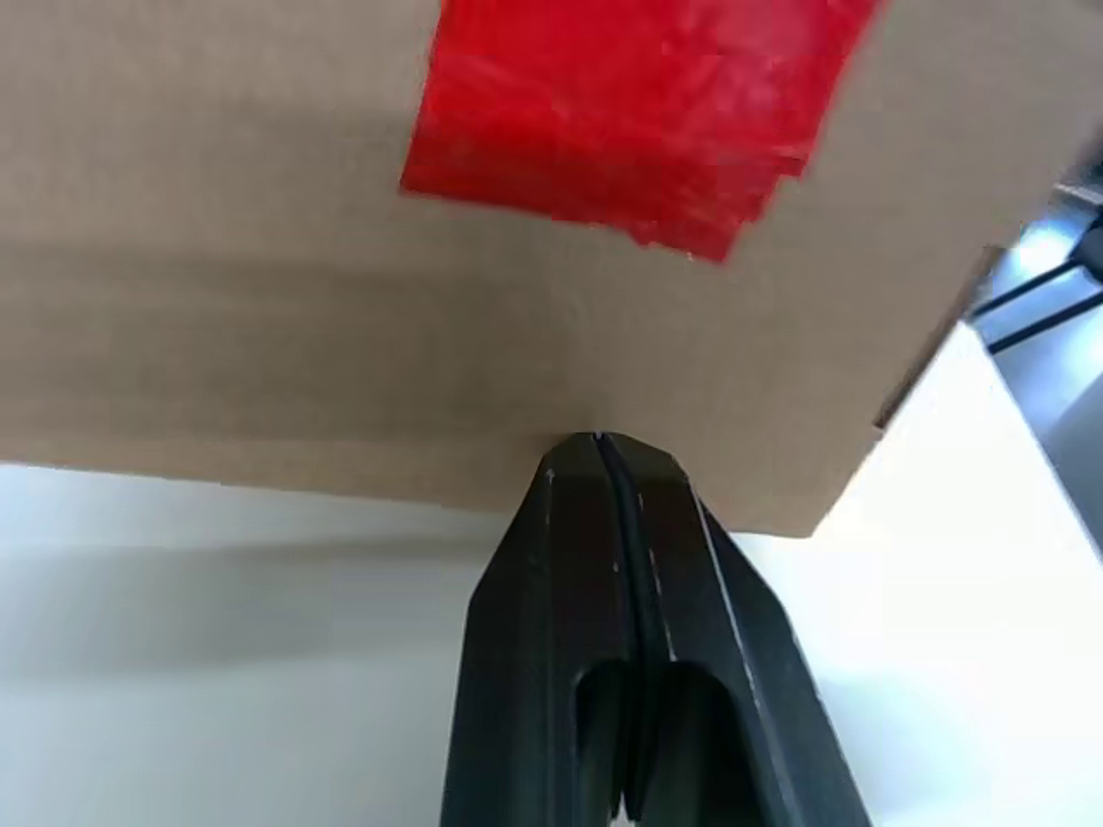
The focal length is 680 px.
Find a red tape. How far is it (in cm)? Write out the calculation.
Pixel: (638, 112)
Edge pixels: (432, 49), (817, 136)
Size in pixels = √((817 − 432)² + (136 − 49)²) = 395 px
Real size ≈ 4.1 cm
Distance = focal length × real size / size in pixels = 680 × 4.1 / 395 = 7.1 cm
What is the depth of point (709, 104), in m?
0.068
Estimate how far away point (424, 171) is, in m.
0.070
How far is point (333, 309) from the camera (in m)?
0.077
